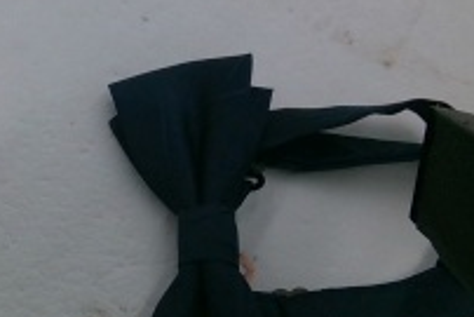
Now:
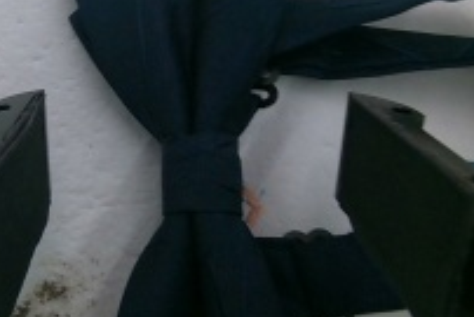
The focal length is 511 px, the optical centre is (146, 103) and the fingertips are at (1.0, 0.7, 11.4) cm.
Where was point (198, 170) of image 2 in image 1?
[205, 230]
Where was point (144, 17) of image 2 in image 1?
[166, 122]
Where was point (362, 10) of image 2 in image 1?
[322, 120]
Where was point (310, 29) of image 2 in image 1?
[286, 133]
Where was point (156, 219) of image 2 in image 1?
[172, 276]
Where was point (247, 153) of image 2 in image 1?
[243, 227]
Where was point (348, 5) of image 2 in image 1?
[313, 117]
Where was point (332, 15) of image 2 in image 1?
[302, 123]
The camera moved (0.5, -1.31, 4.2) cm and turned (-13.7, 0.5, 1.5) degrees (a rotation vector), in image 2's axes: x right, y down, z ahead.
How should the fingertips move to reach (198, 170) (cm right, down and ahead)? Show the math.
Match in image 1: (205, 230)
Lens distortion: small
With the camera's turn undone = (205, 230) rotated by (13.7, -0.5, -1.5) degrees = (200, 104)
Parallax in y = 104 - 170 = -66 px
Pixels from centre = 104 - 103 = 1 px
Depth = (focal length * move down - pixels from centre * move ahead) / parallax = (511 * (-1.31) - 1 * 4.2) / (-66) = (-669.41 - 4.2) / (-66) = -673.61 / (-66) = 10.2 cm
Right of the camera = (x - centre x) * depth / focal length = (198 - 146) * 10.2 / 511 = 1.0 cm
Down from the camera = (y - centre y) * depth / focal length = (170 - 103) * 10.2 / 511 = 1.3 cm
Offset = (right, down, depth) - fingertips = (1.0, 1.3, 10.2) - (1.0, 0.7, 11.4) = (0.0, 0.6, -1.2) cm
Would the fingertips close on that exact spot? yes
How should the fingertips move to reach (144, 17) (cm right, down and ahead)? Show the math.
Match in image 1: (166, 122)
Lens distortion: small
With the camera's turn undone = (166, 122) rotated by (13.7, -0.5, -1.5) degrees = (161, -2)
Parallax in y = -2 - 17 = -19 px
Pixels from centre = -2 - 103 = -105 px
Depth = (focal length * move down - pixels from centre * move ahead) / parallax = (511 * (-1.31) - (-105) * 4.2) / (-19) = (-669.41 - (-441)) / (-19) = -228.41 / (-19) = 12.0 cm
Right of the camera = (x - centre x) * depth / focal length = (144 - 146) * 12.0 / 511 = 0.0 cm
Down from the camera = (y - centre y) * depth / focal length = (17 - 103) * 12.0 / 511 = -2.0 cm
Offset = (right, down, depth) - fingertips = (0.0, -2.0, 12.0) - (1.0, 0.7, 11.4) = (-1.0, -2.7, 0.6) cm
Would the fingertips close on that exact spot? no
